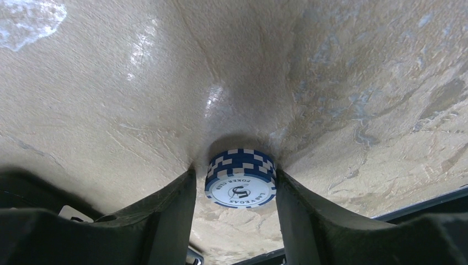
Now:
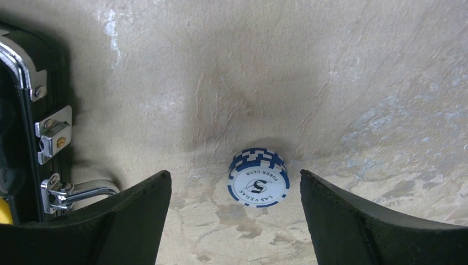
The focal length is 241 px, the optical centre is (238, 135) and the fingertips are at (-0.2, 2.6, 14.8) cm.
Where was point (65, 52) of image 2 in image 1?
[27, 173]
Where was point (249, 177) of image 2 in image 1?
[223, 190]
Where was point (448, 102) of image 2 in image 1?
out of view
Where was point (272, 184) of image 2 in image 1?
[250, 185]
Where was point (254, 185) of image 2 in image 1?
[235, 192]
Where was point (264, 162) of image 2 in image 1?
[221, 173]
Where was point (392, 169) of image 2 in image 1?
[402, 86]
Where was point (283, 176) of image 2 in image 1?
[251, 175]
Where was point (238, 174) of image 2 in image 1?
[211, 192]
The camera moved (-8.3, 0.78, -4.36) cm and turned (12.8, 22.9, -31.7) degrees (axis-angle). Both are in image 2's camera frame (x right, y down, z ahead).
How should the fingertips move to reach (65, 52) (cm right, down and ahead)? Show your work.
Same point in image 1: (27, 173)
Lens distortion: small
With the camera's turn undone = (27, 173) rotated by (-12.8, -22.9, 31.7) degrees = (-250, 31)
Shift in x = -250 − 65 = -315 px
Pixels from centre = -250 − 238 = -488 px
Depth = (focal length × move right − pixels from centre × move ahead) / shift = (241 × (-8.3) − (-488) × (-4.36)) / (-315) = (-2000.3 − 2127.68) / (-315) = -4127.98 / (-315) = 13.1 cm
Right of the camera = (x − centre x) × depth / focal length = (65 − 238) × 13.1 / 241 = -9.4 cm
Down from the camera = (y − centre y) × depth / focal length = (52 − 135) × 13.1 / 241 = -4.5 cm
From the fingertips = (right, down, depth) − fingertips = (-9.4, -4.5, 13.1) − (-0.2, 2.6, 14.8) = (-9.2, -7.1, -1.7) cm
Is that point where the fingertips would close? no
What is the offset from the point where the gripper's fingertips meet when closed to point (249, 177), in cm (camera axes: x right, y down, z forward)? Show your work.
Same point in image 1: (223, 190)
Lens distortion: small
With the camera's turn undone = (223, 190) rotated by (-12.8, -22.9, 31.7) degrees = (65, 211)
Shift in x = 65 − 249 = -184 px
Pixels from centre = 65 − 238 = -173 px
Depth = (focal length × move right − pixels from centre × move ahead) / shift = (241 × (-8.3) − (-173) × (-4.36)) / (-184) = (-2000.3 − 754.28) / (-184) = -2754.58 / (-184) = 15.0 cm
Right of the camera = (x − centre x) × depth / focal length = (249 − 238) × 15.0 / 241 = 0.7 cm
Down from the camera = (y − centre y) × depth / focal length = (177 − 135) × 15.0 / 241 = 2.6 cm
From the fingertips = (right, down, depth) − fingertips = (0.7, 2.6, 15.0) − (-0.2, 2.6, 14.8) = (0.9, 0.0, 0.2) cm
Is that point where the fingertips would close? yes
